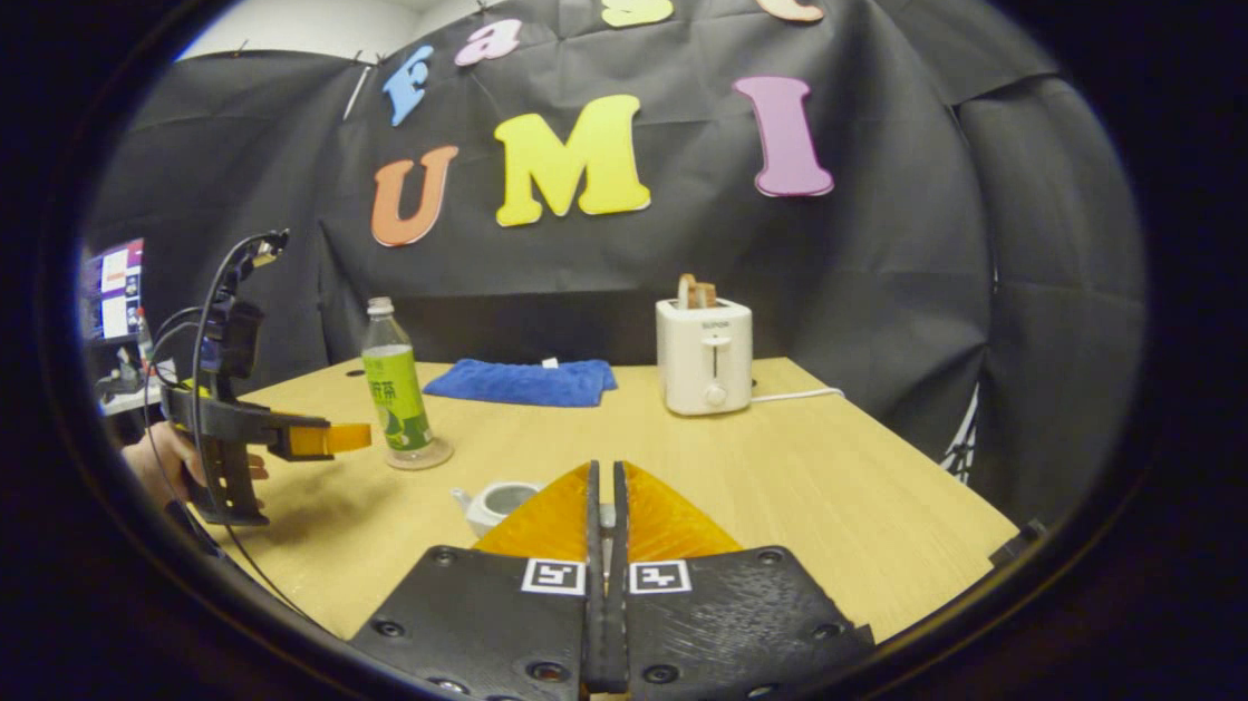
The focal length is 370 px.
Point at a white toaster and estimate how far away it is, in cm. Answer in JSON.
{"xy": [705, 334], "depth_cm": 48.1}
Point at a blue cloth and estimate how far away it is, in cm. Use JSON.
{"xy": [526, 385], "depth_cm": 65.2}
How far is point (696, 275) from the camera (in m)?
0.712
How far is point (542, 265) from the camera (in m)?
0.794
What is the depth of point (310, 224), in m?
0.951
